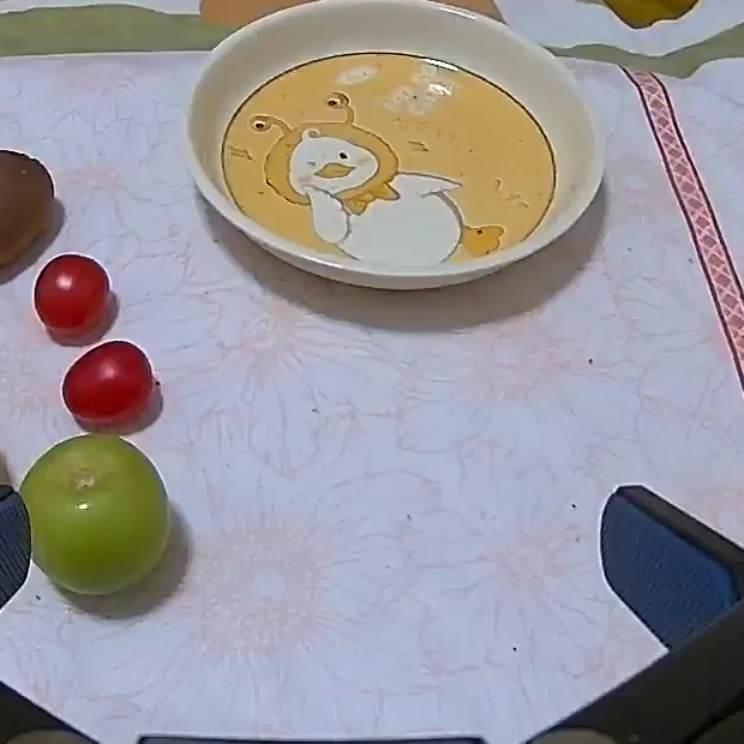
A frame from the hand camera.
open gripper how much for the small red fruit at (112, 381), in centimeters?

3.6

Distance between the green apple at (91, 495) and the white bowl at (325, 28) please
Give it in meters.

0.299

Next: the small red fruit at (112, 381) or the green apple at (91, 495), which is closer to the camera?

green apple

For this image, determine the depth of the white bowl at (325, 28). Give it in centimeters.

47.8

